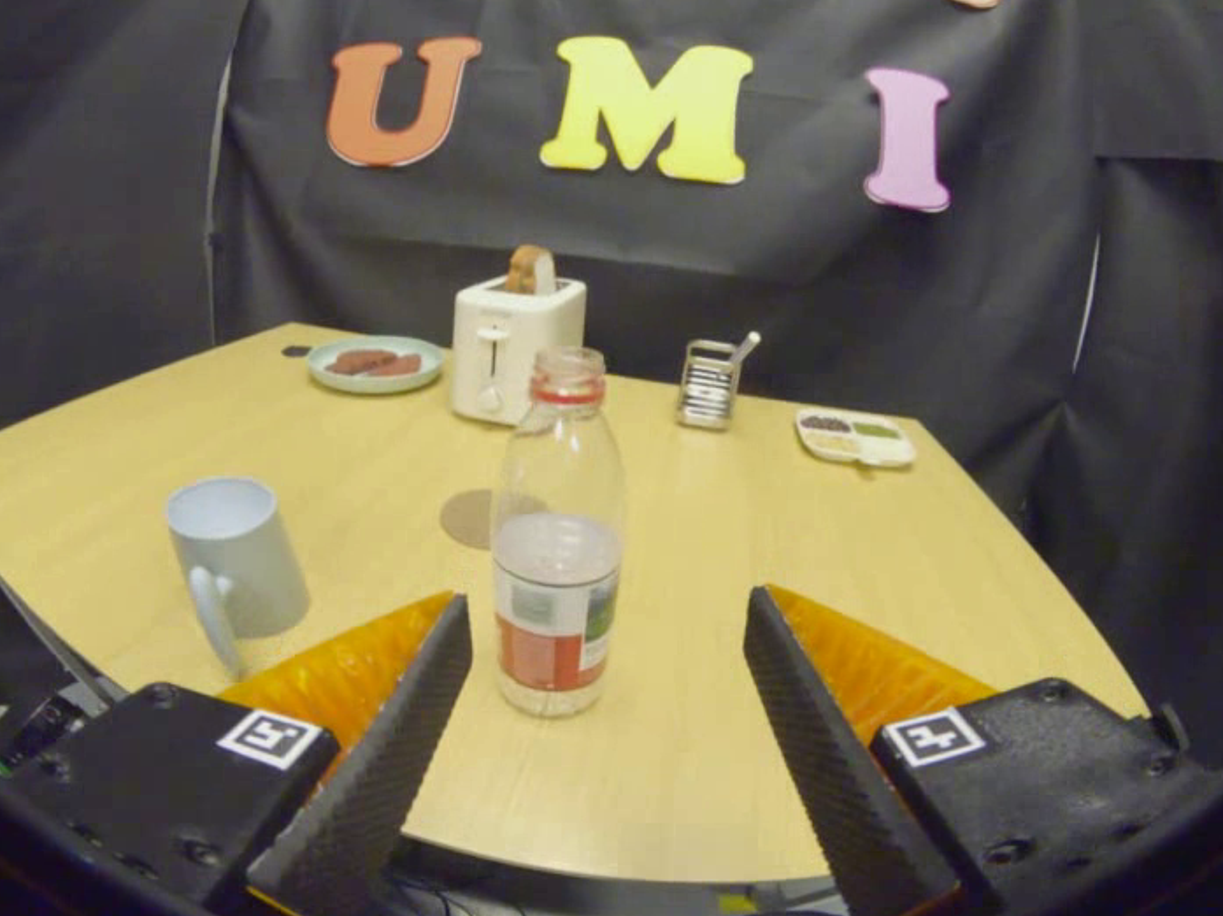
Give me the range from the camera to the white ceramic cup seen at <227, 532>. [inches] About 10.4 in.
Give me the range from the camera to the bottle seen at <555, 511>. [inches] About 8.8 in.
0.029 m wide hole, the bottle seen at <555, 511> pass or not No
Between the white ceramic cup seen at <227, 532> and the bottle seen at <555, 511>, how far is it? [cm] It comes to 20.3 cm.
